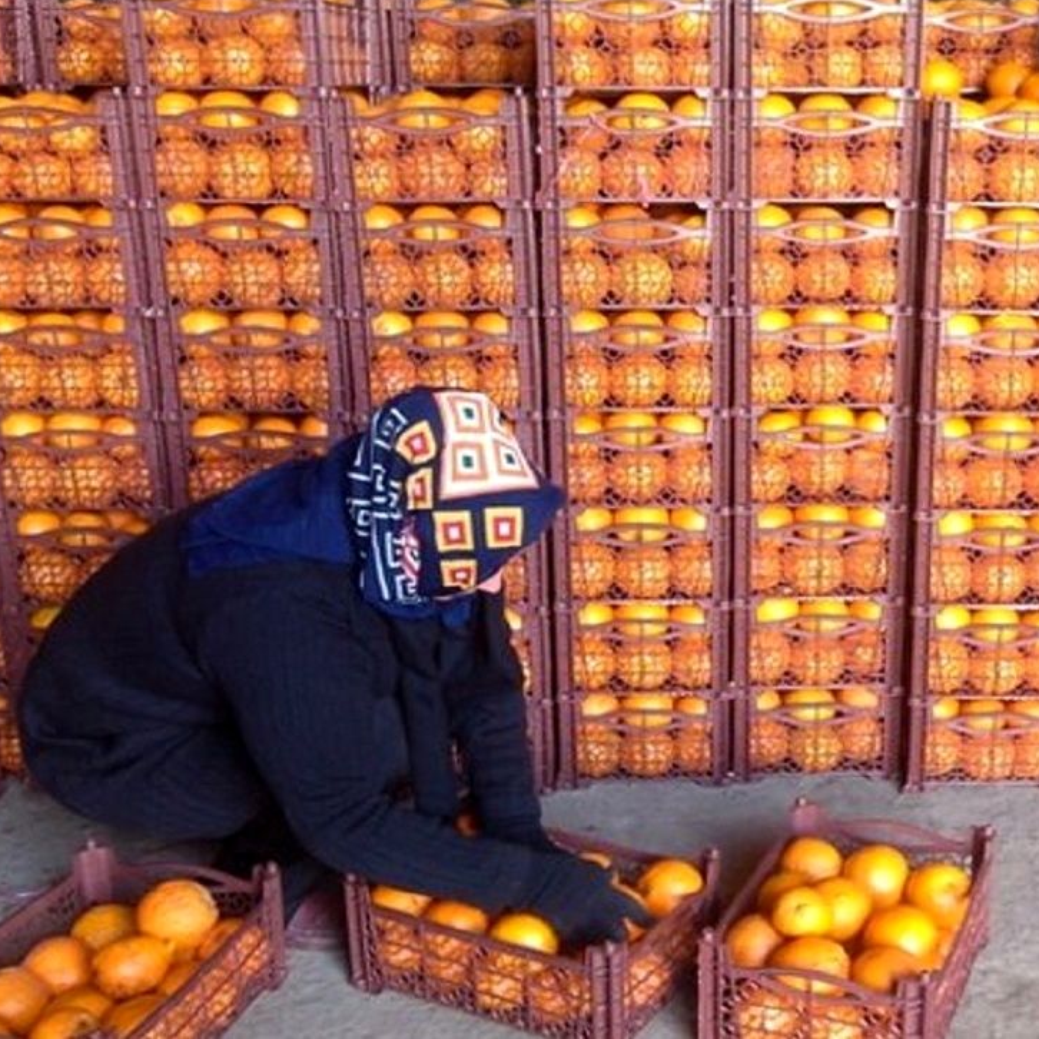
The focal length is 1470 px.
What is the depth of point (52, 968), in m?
2.982
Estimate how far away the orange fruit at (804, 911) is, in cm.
303.5
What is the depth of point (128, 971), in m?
2.957
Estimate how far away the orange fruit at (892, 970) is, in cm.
288.9
